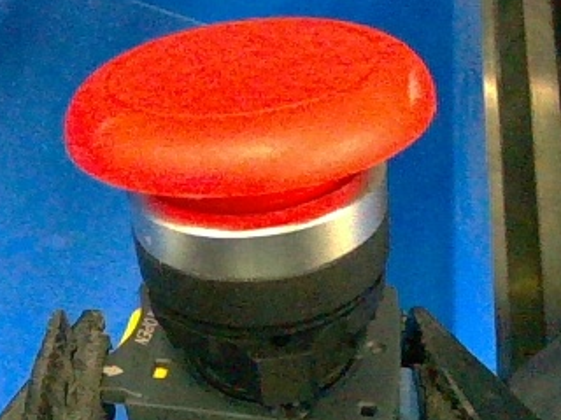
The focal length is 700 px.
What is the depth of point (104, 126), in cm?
6.8
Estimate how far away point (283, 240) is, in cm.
7.3
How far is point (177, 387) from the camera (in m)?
0.083
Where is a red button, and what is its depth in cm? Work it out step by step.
Position in the image: (253, 114)
Opposite edges: (67, 139), (433, 93)
Size in pixels = sqrt((433 - 67)^2 + (139 - 93)^2) = 369 px
Real size: about 3.7 cm
Depth = focal length * real size / size in pixels = 700 * 3.7 / 369 = 7.0 cm
